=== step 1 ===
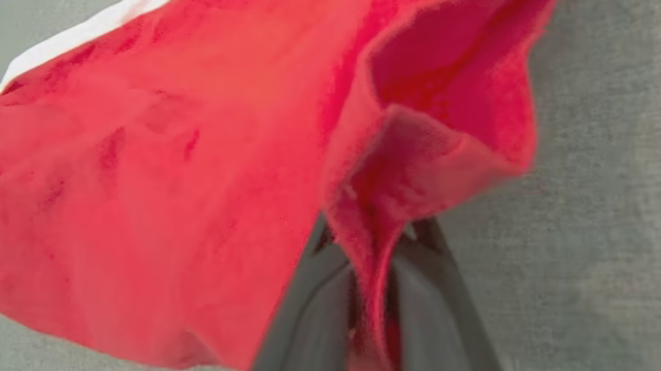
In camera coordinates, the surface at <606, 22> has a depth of 9.7 centimetres.
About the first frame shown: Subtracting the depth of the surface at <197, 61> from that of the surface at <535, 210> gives -8.0 centimetres.
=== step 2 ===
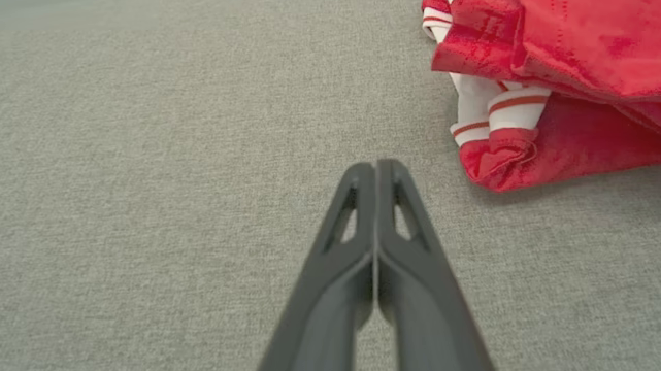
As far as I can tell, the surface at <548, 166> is 19.2 centimetres from the camera.
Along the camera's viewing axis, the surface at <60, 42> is 36.2 centimetres out.
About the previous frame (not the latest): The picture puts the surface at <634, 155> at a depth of 9.3 centimetres.
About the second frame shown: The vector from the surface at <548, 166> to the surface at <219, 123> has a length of 15.8 centimetres.
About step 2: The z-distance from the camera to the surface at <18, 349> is 19.9 centimetres.
